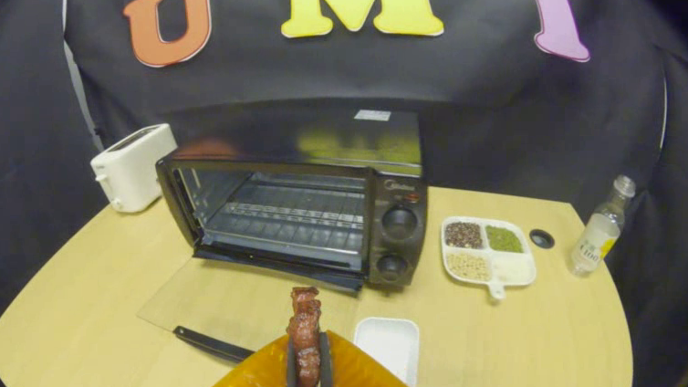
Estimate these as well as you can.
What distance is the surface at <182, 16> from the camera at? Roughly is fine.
About 21 inches from the camera.
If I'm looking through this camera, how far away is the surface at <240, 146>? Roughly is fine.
It's about 14 inches away.
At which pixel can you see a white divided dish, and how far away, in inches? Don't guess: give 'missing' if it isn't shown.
<487, 251>, 17 inches
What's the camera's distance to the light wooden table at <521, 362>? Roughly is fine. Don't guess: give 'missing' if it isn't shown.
It's roughly 10 inches from the lens.
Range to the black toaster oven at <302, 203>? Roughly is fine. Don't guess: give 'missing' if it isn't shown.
The black toaster oven at <302, 203> sits about 20 inches away.
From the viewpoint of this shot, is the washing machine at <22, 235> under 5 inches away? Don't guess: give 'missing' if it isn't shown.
missing
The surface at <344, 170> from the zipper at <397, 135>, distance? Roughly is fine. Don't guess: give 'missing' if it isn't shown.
missing
